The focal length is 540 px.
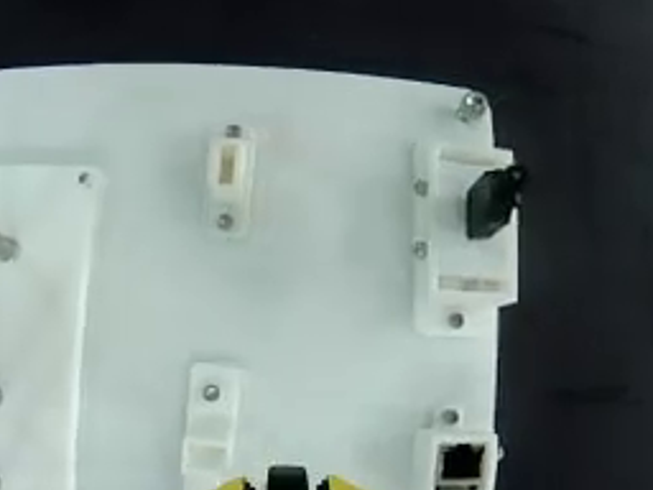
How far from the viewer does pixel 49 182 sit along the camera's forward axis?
166mm

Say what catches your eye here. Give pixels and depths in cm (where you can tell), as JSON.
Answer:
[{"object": "white block", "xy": [457, 276], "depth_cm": 15.9}, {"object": "net socket", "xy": [462, 460]}, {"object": "small white socket", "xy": [212, 422], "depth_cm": 15.9}]

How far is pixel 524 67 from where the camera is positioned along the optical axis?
8.35 inches

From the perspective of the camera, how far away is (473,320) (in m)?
0.174

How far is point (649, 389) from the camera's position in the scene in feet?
0.620

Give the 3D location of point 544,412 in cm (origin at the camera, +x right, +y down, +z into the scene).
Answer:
(8.1, 6.1, 18.2)

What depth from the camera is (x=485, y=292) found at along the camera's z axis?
0.524 ft

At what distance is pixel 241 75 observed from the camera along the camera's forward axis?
188 mm

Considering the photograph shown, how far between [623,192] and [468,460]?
13.3cm

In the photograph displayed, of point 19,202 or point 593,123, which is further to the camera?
point 593,123

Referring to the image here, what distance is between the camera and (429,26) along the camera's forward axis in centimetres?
21.1

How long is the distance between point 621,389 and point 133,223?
19.3 cm

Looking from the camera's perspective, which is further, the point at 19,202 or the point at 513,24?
the point at 513,24

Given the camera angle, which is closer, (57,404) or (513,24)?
(57,404)

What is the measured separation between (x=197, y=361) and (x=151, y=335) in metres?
0.017

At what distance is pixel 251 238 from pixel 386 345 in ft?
0.184

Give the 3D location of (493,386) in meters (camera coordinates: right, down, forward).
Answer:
(0.057, 0.047, 0.173)

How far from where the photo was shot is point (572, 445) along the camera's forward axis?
0.181 m
